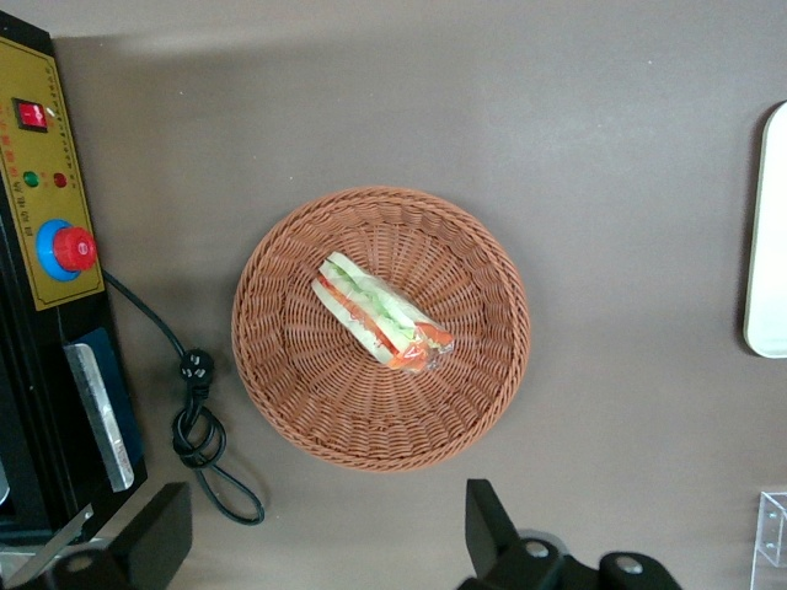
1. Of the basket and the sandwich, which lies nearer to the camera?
sandwich
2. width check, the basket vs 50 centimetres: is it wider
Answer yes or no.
No
